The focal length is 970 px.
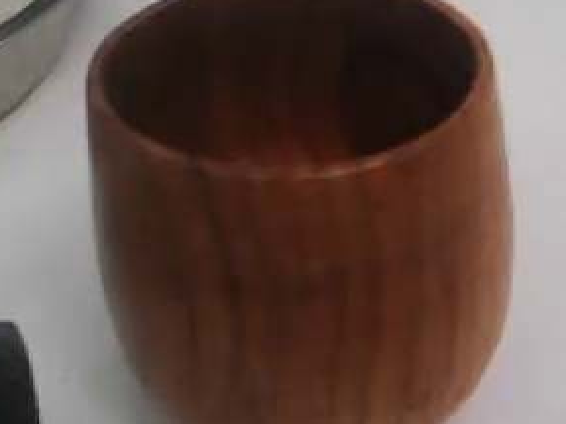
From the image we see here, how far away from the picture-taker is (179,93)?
0.18 metres

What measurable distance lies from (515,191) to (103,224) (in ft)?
0.43

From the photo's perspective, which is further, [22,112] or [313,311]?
[22,112]

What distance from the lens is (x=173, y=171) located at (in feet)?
0.45

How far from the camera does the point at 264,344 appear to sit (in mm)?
151

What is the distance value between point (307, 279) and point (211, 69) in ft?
0.20

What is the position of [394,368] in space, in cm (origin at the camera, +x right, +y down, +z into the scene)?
(1.8, 2.5, 15.8)

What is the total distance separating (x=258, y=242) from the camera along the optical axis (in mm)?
139

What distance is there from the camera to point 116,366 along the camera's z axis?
0.714 ft

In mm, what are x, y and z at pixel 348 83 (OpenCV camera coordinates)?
(13, -26, 194)

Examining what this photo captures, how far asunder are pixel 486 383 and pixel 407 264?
7.1cm

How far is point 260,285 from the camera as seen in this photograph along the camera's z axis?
5.66 inches

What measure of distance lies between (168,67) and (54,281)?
8.0cm

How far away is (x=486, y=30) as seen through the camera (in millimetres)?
322

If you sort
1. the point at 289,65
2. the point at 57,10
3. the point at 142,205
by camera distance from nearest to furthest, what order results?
1. the point at 142,205
2. the point at 289,65
3. the point at 57,10

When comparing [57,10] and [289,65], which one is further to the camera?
[57,10]

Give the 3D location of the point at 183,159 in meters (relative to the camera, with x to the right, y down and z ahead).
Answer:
(-0.013, -0.007, 0.137)

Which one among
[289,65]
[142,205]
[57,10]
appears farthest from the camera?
[57,10]

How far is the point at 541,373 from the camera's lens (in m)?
0.21

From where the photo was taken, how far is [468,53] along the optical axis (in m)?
0.16

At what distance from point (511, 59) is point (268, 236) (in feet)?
0.63
